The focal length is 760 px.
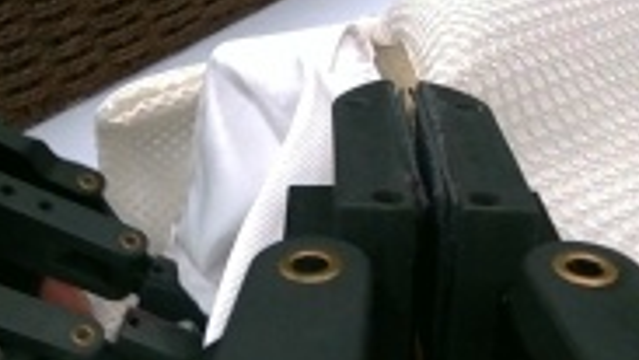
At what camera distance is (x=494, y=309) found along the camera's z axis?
0.259 ft

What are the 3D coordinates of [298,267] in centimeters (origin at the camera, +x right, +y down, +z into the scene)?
(-0.2, 0.8, 7.3)

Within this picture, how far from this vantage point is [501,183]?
81 mm

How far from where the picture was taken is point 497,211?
0.076 metres

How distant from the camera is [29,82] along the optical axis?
34.5 centimetres

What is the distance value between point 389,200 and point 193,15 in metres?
0.319

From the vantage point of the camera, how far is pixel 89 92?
365mm

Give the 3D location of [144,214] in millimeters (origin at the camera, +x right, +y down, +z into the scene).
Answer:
(-51, 10, 224)

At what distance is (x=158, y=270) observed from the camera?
0.209 m

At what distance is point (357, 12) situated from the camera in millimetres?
389

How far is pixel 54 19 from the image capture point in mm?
337
